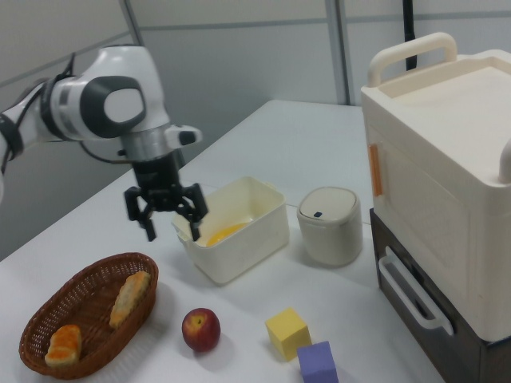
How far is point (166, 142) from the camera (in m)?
0.797
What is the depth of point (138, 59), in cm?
74.3
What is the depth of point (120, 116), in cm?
70.2
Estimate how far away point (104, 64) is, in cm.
71.6
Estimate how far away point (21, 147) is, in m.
0.709
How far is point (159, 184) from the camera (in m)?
0.811
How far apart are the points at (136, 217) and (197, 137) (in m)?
0.193
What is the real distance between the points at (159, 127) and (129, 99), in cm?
8.3
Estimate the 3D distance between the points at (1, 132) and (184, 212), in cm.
30.7
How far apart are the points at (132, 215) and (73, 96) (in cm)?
27.2
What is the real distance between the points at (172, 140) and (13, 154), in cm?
23.6
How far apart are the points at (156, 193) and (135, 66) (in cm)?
22.2
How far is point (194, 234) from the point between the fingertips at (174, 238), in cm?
5.3
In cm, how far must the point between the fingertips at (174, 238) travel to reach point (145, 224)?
5.8
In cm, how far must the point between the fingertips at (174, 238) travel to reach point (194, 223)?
6.5
